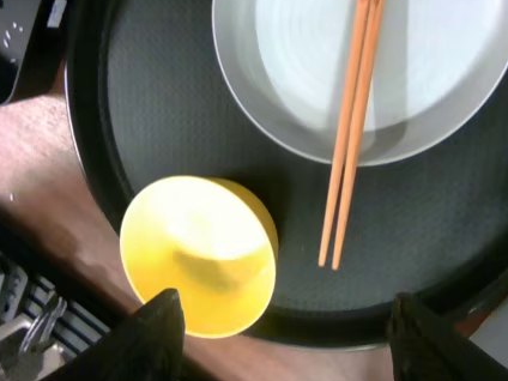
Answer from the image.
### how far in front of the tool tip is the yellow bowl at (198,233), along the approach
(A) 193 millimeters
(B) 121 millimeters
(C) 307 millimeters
(A)

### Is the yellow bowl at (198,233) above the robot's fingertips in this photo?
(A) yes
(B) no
(A)

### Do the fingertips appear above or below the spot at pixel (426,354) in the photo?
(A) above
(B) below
(A)

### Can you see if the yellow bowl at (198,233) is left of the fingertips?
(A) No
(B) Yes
(B)

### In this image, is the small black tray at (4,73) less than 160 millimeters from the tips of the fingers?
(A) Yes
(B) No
(B)

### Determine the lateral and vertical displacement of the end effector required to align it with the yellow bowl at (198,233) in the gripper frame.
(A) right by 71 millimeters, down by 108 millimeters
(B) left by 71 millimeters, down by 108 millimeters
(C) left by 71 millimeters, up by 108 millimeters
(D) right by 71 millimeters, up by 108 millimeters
(B)

